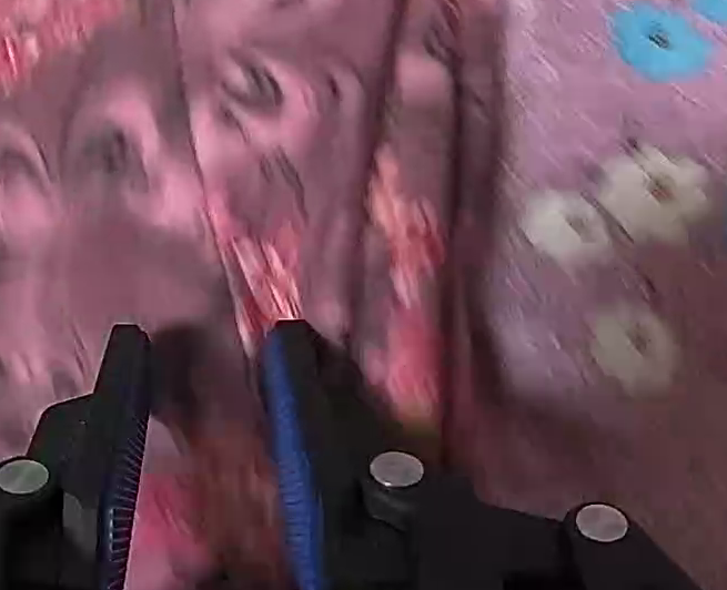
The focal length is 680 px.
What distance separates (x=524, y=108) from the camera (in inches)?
5.76

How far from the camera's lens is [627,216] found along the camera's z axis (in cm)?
13.6

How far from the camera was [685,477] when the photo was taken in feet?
0.38

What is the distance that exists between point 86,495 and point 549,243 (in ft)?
0.33

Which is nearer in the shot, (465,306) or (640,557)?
(640,557)

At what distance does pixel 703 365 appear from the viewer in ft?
0.41

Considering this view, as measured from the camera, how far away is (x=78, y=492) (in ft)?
0.26

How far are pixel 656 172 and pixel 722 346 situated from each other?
3.9cm

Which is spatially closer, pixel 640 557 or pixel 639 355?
pixel 640 557

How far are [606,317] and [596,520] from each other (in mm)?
59

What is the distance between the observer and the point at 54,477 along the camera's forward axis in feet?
0.26

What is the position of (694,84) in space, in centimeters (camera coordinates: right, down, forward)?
(7.8, -4.3, 13.7)

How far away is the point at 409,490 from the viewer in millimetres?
85

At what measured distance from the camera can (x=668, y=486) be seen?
0.12 meters

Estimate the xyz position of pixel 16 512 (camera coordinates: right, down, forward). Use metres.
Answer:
(-0.040, 0.028, 0.072)

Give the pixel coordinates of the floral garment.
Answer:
[147, 98]

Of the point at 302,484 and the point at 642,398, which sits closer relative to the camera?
the point at 302,484
